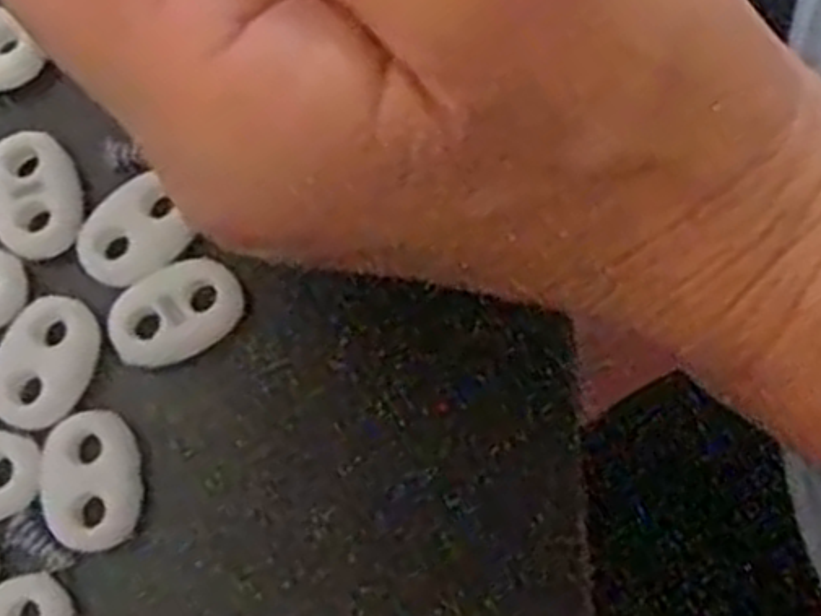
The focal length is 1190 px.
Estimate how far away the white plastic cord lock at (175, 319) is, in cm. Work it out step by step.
Edge pixels: (113, 347), (236, 277)
Actual size ~ 2.4 cm
Apparent size = sqrt((236 - 113)**2 + (347 - 277)**2) = 142 px
Distance from the camera = focal length * actual size / apparent size = 1190 * 2.4 / 142 = 20.1 cm
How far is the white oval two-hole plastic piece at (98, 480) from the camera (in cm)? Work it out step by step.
Edge pixels: (91, 410), (91, 552)
Actual size ~ 2.3 cm
Apparent size = 552 - 410 = 142 px
Distance from the camera = focal length * actual size / apparent size = 1190 * 2.3 / 142 = 19.3 cm
